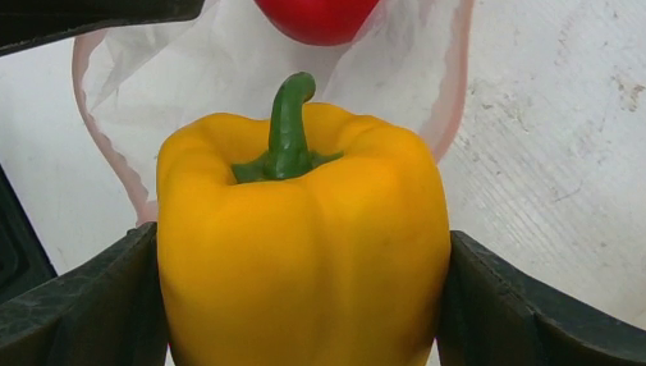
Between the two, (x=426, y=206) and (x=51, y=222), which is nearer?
(x=426, y=206)

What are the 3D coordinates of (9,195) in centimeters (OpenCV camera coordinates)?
(-22.7, 0.9, 39.6)

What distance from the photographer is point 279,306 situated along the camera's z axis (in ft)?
0.356

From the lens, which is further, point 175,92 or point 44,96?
point 44,96

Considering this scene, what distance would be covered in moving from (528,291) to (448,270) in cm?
3.3

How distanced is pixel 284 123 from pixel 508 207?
0.210 m

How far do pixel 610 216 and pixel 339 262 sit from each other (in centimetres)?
23.6

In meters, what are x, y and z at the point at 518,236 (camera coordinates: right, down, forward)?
(0.107, 0.029, 0.304)

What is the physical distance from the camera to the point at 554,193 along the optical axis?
0.302m

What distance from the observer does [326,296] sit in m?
0.111

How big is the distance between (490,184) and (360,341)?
21.3 cm

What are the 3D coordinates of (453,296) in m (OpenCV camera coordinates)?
(0.030, 0.026, 0.129)

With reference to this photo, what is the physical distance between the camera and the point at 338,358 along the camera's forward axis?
12.0 centimetres

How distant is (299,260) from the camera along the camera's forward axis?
107 millimetres

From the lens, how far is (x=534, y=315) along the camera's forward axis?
3.39 inches

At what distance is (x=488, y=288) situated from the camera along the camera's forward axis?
10.6cm

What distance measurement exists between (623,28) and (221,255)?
287mm

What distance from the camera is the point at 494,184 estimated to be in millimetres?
311

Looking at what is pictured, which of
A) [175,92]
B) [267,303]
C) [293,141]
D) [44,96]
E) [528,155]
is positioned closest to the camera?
[267,303]

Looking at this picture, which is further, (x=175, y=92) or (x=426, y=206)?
(x=175, y=92)

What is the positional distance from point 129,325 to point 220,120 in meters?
0.055

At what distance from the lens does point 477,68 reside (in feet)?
1.052

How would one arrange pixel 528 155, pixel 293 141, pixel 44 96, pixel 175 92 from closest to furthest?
pixel 293 141
pixel 528 155
pixel 175 92
pixel 44 96
